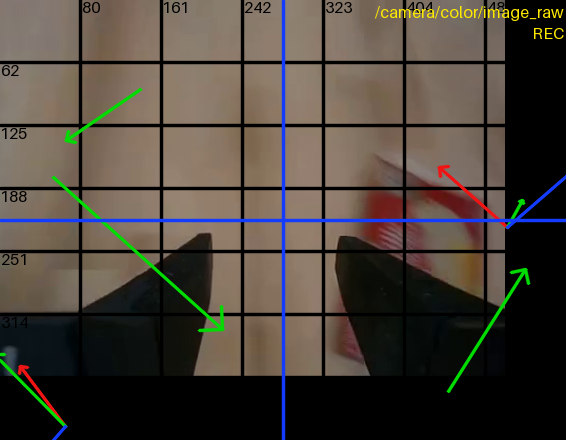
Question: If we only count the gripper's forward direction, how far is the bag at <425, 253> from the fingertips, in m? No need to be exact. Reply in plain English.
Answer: 0.13 m ahead.

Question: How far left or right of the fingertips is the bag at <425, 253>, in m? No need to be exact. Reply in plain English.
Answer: My estimate is 0.13 m to the right.

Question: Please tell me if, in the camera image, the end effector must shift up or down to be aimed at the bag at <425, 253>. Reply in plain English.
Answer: Down.

